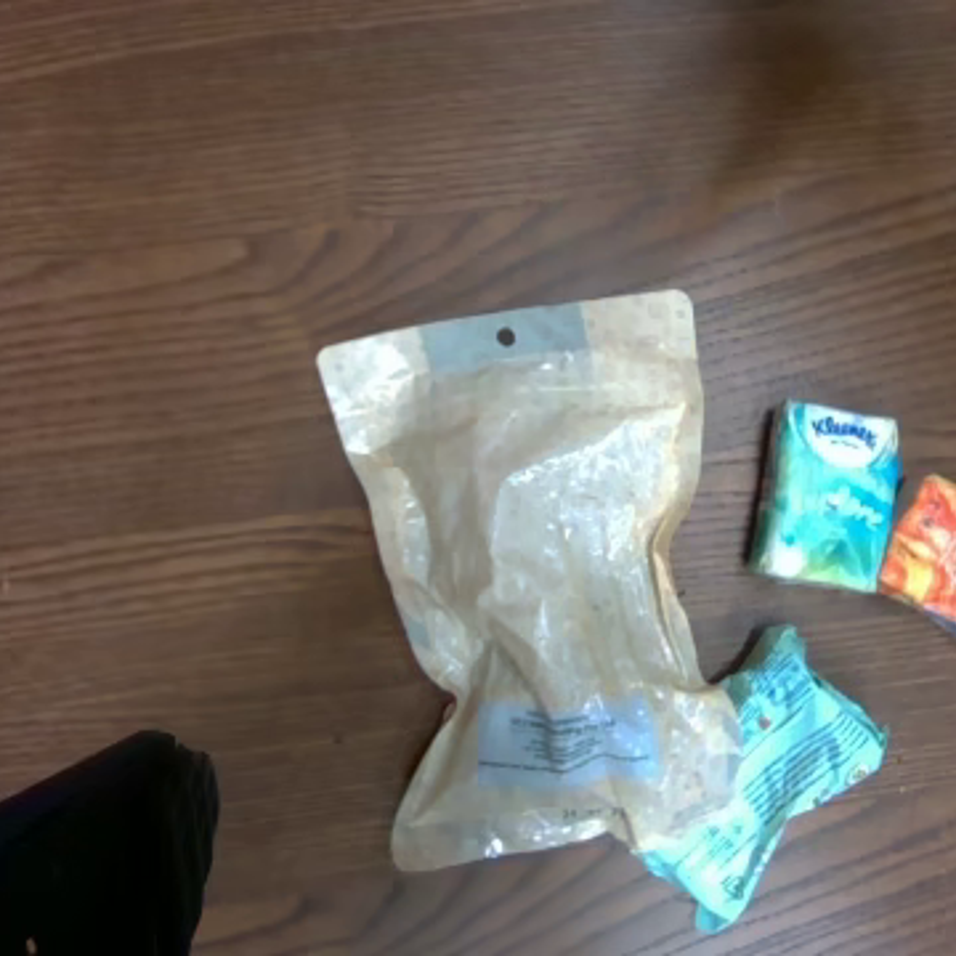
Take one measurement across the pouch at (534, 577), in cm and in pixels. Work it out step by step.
Actual size ≈ 21.4 cm
Edge pixels: (502, 314), (568, 843)
Size in pixels = √((568 - 502)² + (843 - 314)²) = 533 px
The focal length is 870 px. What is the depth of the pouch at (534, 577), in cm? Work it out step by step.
Depth = focal length × actual size / size in pixels = 870 × 21.4 / 533 = 34.9 cm
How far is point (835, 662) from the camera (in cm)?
38.6
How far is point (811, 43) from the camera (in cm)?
39.7
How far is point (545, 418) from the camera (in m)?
0.340
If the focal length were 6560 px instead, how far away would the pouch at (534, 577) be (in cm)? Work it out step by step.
Depth = focal length × actual size / size in pixels = 6560 × 21.4 / 533 = 263.4 cm
